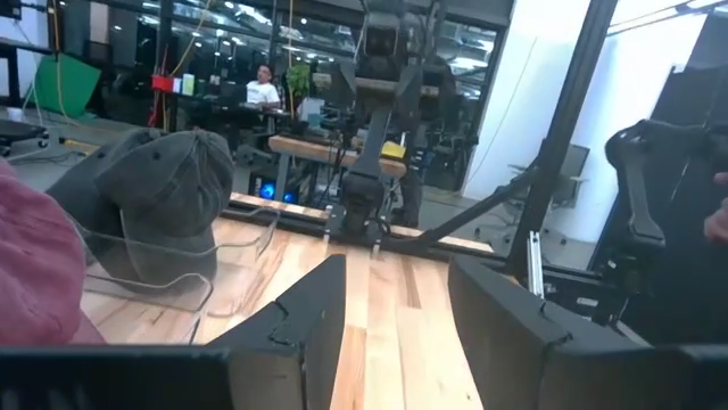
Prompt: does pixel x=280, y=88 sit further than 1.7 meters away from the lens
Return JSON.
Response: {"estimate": true}

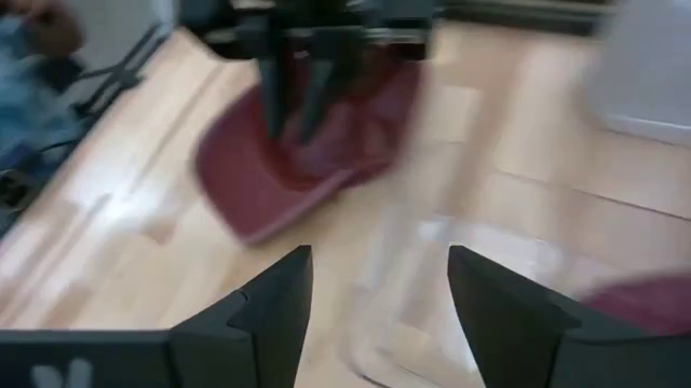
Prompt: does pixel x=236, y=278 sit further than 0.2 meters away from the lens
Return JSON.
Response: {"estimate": true}

